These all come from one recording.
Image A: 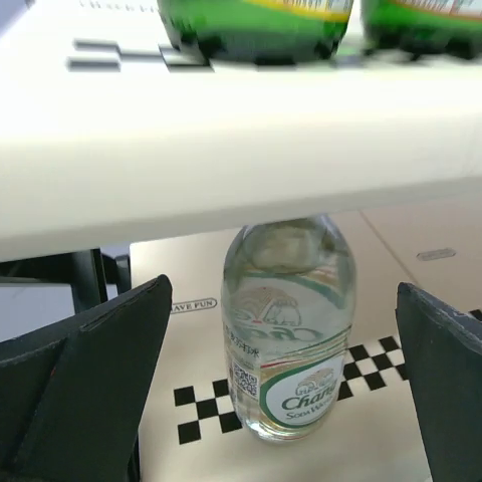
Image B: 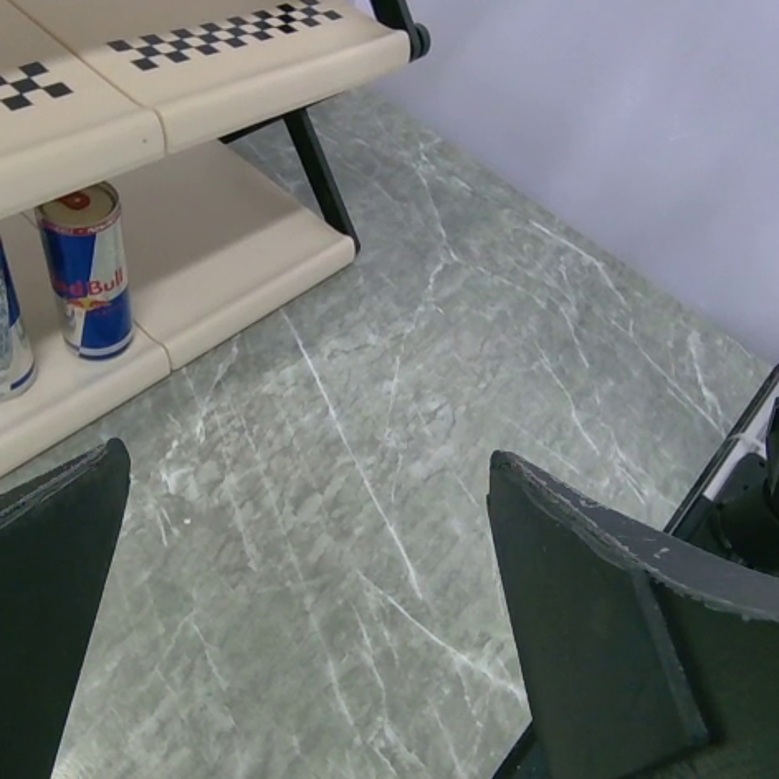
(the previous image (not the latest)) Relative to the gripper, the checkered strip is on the right.
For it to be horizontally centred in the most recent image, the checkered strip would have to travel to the right.
